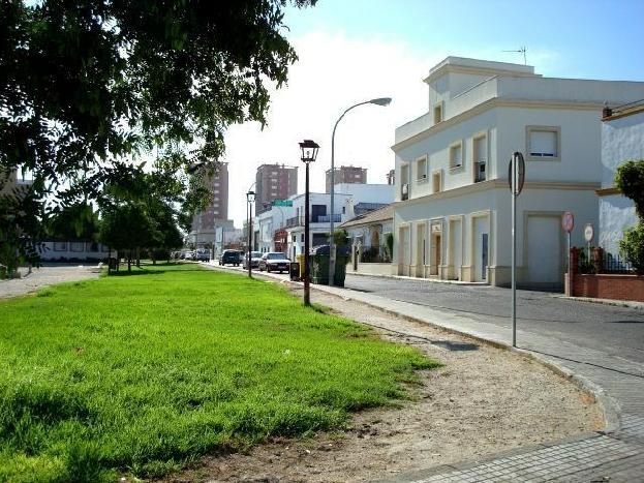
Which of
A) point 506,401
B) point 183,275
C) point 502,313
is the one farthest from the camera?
point 183,275

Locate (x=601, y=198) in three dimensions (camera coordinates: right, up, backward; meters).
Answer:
(10.39, 1.62, -23.53)

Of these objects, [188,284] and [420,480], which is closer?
[420,480]

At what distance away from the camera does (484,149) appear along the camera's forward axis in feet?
108

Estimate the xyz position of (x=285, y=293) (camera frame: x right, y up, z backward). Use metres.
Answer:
(-1.29, -1.84, -22.47)

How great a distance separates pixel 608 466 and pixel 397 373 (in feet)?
10.7

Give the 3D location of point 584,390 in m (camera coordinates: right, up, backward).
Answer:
(2.88, -1.63, -6.92)

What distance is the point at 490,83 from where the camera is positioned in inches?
1243

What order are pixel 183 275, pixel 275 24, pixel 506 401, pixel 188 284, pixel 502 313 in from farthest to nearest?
pixel 183 275
pixel 188 284
pixel 502 313
pixel 506 401
pixel 275 24

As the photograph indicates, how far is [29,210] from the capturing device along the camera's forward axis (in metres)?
3.53

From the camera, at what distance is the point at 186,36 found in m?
3.90

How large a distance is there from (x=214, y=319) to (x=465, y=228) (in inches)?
945

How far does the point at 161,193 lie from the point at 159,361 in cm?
195

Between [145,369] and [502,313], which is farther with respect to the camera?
[502,313]

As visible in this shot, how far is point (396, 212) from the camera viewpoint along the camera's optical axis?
4409cm

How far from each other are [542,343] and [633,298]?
11.3 meters

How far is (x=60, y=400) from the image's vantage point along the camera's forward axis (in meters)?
5.43

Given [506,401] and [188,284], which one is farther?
[188,284]

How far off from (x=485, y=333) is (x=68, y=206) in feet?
30.4

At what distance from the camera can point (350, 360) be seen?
794cm

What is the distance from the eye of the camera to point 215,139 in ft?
20.5

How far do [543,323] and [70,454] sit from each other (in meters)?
12.0

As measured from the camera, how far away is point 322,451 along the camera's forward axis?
4.79m
